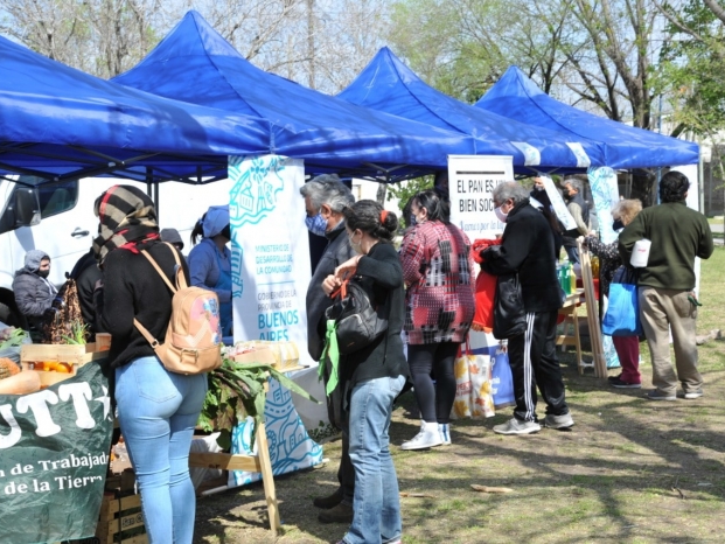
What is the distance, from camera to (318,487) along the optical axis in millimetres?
6004

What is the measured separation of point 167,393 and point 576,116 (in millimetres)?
9153

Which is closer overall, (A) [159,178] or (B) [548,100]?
(A) [159,178]

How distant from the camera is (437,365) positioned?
22.1ft

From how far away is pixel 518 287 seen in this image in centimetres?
721

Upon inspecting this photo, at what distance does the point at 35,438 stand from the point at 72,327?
1123mm

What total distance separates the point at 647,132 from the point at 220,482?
843cm

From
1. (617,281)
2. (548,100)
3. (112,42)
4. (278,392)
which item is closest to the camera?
(278,392)

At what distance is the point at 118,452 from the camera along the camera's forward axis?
5.71m

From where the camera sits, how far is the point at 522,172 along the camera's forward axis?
10.9m

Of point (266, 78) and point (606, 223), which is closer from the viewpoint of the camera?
point (266, 78)

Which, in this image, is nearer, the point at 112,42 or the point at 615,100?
the point at 112,42

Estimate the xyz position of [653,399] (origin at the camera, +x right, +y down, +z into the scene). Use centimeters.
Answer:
(253, 111, 863)

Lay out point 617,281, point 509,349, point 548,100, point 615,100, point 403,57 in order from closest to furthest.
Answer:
point 509,349 < point 617,281 < point 548,100 < point 615,100 < point 403,57

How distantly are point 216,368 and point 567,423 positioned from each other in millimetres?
3858

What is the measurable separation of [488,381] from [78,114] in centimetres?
421

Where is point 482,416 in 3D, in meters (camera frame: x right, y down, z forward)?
(0.97, 1.16, 7.99)

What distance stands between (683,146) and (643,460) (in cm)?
645

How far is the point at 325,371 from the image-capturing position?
15.7 feet

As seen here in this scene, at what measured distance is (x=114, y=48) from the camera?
19.7m

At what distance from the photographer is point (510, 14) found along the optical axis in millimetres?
30890

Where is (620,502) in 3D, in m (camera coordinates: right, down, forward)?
(1.46, 1.31, 5.63)

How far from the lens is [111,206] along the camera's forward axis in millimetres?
4015
